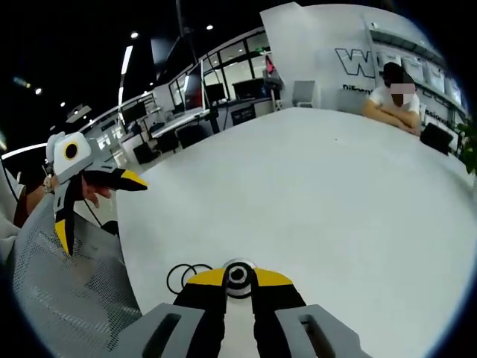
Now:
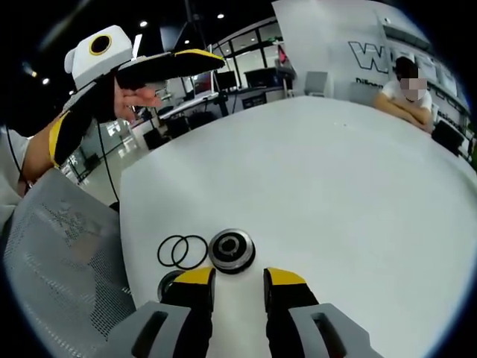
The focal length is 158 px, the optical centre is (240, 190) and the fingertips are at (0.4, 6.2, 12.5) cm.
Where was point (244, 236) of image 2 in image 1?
[250, 265]
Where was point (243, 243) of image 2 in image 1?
[250, 271]
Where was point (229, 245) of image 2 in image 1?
[238, 274]
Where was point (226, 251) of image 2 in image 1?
[236, 280]
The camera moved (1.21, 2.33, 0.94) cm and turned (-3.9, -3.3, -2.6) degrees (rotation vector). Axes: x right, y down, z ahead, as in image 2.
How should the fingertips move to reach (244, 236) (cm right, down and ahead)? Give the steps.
Match in image 1: (250, 265)
Lens distortion: too large to triangulate
Depth by eye ≈ 14.1 cm
Right of the camera ≈ 0.3 cm
Down from the camera ≈ 4.3 cm
Offset = (right, down, depth) − fingertips = (0.3, 4.3, 14.1) − (0.4, 6.2, 12.5) = (-0.1, -1.9, 1.6) cm
Would the fingertips close on that exact spot? no
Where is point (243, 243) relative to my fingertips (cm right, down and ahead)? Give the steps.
Match in image 1: (250, 271)
Lens distortion: too large to triangulate
Depth by eye ≈ 13.6 cm
Right of the camera = (x − centre x) × depth / focal length = (243 − 240) × 13.6 / 158 = 0.3 cm
Down from the camera = (y − centre y) × depth / focal length = (243 − 190) × 13.6 / 158 = 4.6 cm
Offset = (right, down, depth) − fingertips = (0.3, 4.6, 13.6) − (0.4, 6.2, 12.5) = (-0.1, -1.6, 1.1) cm
Would the fingertips close on that exact spot? maybe
